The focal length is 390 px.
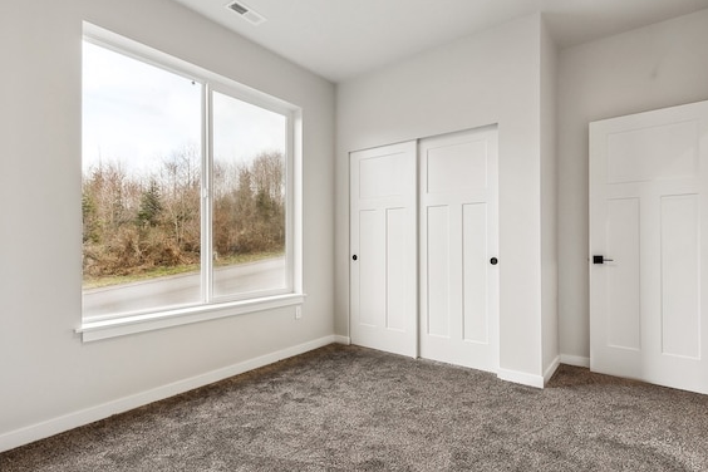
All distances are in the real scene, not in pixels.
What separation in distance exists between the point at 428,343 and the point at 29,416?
2.98 meters

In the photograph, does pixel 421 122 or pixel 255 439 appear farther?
pixel 421 122

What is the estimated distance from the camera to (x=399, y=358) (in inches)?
146

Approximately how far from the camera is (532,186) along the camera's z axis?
3067 mm

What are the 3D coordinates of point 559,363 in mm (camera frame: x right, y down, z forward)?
(1834, 1143, 3538)

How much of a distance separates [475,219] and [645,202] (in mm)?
1261

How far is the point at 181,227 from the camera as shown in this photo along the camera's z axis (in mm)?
3008

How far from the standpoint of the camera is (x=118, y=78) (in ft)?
8.72

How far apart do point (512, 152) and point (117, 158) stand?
2952 millimetres

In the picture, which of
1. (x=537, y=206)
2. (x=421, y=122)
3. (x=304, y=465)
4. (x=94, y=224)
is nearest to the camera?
(x=304, y=465)

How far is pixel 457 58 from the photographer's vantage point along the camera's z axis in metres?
3.48

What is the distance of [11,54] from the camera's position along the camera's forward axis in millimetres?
2069

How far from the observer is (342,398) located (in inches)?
108

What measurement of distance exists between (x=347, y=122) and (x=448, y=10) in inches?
60.6

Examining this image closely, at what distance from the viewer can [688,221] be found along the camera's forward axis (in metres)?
2.95

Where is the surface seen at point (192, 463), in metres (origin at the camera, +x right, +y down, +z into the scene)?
(-0.81, 1.14, 1.90)

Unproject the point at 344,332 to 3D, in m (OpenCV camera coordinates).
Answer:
(-0.11, 1.05, 4.24)

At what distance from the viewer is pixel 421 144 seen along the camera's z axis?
3.77 metres

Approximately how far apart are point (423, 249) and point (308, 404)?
1794 millimetres

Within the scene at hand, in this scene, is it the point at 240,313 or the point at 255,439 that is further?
the point at 240,313

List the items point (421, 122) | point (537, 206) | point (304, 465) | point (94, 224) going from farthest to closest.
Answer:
point (421, 122)
point (537, 206)
point (94, 224)
point (304, 465)

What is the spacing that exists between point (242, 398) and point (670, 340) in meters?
3.21

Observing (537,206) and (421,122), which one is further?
(421,122)
